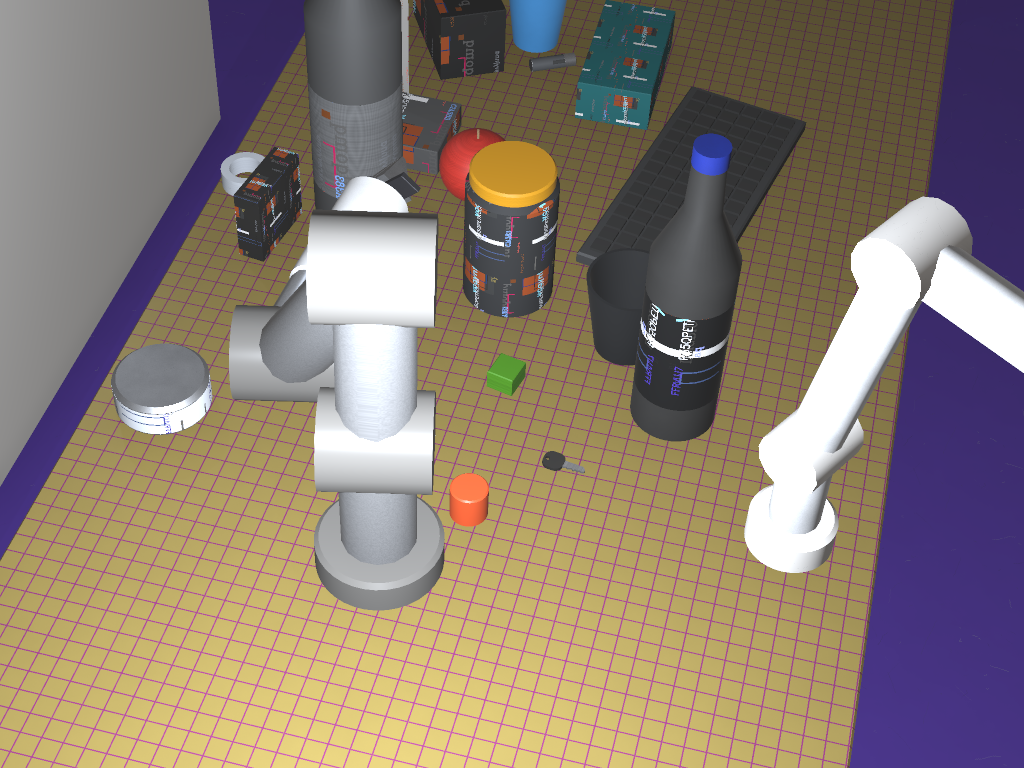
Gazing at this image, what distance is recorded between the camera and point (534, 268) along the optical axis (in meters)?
1.60

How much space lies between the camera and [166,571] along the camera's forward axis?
1424 mm

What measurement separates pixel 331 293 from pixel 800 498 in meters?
0.43

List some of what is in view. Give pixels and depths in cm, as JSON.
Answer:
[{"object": "jar", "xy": [510, 228], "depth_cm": 155.2}]

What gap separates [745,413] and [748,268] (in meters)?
0.19

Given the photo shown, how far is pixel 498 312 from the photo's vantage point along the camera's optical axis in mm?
1629

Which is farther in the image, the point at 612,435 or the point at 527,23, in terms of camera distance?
the point at 527,23

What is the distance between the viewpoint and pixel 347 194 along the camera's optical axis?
1548 mm

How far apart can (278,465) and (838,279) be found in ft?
1.89

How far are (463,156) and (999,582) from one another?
3.177ft

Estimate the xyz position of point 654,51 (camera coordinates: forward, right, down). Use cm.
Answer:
(185.9, 15.1, -35.3)

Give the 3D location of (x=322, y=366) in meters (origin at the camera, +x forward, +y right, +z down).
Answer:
(1.391, -0.151, -0.014)

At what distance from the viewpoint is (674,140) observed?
5.920ft

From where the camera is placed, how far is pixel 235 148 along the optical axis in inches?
108.54

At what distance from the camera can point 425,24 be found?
6.282 ft

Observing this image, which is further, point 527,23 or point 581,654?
point 527,23

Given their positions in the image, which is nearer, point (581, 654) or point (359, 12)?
point (581, 654)

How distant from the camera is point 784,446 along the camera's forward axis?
135.6 centimetres
